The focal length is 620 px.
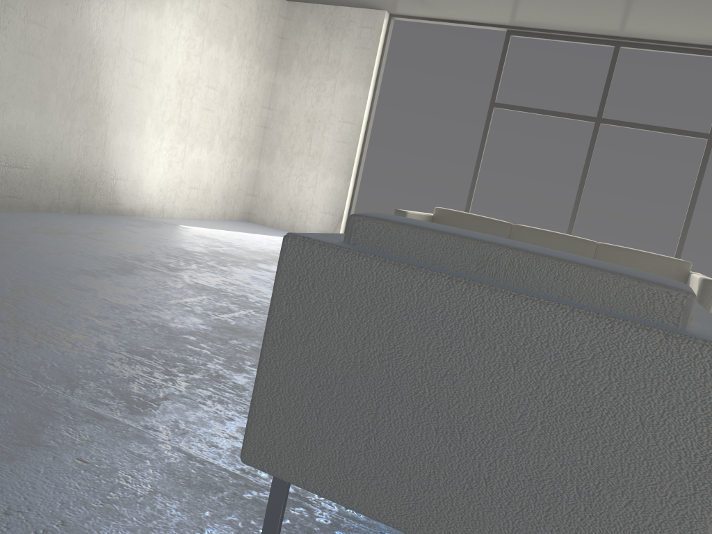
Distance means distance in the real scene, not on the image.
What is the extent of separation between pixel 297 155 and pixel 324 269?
19.7ft

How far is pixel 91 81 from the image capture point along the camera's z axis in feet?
15.6

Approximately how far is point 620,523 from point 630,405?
17cm

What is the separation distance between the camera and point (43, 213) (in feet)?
15.0

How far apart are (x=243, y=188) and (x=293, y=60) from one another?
1.52 metres

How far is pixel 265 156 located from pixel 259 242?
71.5 inches

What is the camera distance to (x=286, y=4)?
6853mm

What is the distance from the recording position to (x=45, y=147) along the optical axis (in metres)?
4.53

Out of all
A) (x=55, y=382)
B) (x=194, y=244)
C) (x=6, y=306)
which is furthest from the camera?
(x=194, y=244)

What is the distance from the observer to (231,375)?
2035 millimetres

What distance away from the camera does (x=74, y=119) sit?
15.4 feet

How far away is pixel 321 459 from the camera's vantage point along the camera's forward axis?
3.52 feet

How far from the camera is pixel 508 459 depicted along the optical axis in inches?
37.2

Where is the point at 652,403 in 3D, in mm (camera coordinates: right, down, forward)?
(416, 192, 864)

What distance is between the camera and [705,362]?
84cm

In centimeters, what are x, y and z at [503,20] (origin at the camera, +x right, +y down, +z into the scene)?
(141, -236, 591)

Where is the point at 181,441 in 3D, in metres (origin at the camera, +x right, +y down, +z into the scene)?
(-0.43, 0.43, 1.51)

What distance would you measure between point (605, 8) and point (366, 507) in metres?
5.13

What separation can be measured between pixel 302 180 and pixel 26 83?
3121 mm

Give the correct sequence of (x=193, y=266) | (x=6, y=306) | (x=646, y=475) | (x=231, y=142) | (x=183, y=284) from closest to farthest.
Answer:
(x=646, y=475) → (x=6, y=306) → (x=183, y=284) → (x=193, y=266) → (x=231, y=142)

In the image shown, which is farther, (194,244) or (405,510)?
(194,244)

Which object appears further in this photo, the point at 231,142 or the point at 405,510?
the point at 231,142

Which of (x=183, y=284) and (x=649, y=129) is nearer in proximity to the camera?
(x=183, y=284)
